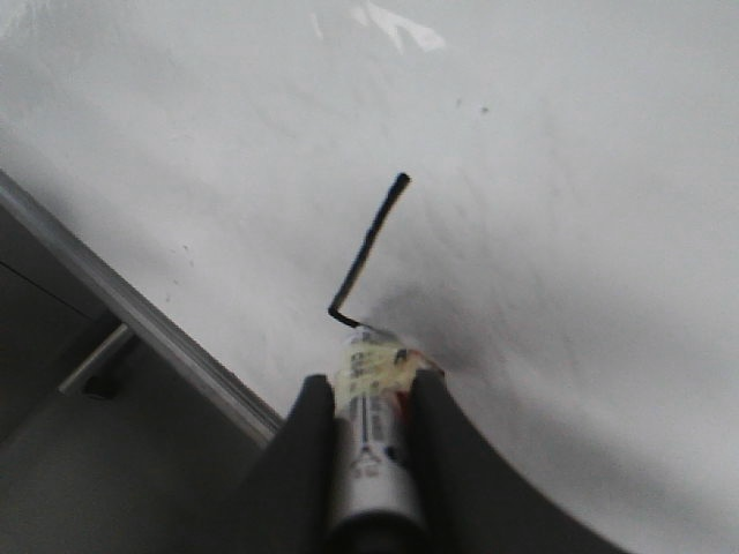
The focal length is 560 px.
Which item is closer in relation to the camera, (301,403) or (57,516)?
(301,403)

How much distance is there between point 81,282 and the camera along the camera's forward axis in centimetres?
28.9

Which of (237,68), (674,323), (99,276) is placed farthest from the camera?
(99,276)

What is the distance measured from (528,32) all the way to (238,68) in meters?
0.10

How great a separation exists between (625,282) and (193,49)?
0.17 m

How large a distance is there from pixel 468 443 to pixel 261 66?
0.15 meters

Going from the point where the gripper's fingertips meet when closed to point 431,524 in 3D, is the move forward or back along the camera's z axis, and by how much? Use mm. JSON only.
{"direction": "back", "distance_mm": 35}

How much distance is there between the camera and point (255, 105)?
0.656 feet

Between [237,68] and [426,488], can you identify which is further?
[237,68]

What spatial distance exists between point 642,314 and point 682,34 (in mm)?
67

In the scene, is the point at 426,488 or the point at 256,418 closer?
the point at 426,488

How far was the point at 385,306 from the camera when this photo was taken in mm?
191

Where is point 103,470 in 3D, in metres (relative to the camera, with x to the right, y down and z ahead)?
(-0.572, 0.434, 1.206)

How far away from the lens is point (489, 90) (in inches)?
6.04

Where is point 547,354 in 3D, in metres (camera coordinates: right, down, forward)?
(0.050, 0.026, 0.163)

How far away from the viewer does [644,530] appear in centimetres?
16.0

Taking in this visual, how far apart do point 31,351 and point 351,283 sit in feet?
3.74

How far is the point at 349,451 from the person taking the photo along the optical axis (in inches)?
3.54

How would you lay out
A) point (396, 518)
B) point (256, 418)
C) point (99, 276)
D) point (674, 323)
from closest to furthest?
point (396, 518)
point (674, 323)
point (256, 418)
point (99, 276)

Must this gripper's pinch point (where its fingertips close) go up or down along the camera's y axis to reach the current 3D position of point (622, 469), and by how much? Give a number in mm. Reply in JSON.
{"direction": "down", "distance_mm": 25}

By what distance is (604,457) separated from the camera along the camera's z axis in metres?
0.16

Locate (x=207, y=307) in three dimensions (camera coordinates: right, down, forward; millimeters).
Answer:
(-72, 18, 243)

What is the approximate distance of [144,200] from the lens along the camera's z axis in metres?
0.25

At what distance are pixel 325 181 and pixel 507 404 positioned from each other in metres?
0.09

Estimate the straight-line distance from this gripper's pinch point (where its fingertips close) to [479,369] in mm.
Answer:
68

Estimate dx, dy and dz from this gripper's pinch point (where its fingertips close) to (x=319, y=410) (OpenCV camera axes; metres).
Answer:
(-0.010, -0.007, -0.021)

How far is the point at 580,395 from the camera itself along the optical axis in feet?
0.53
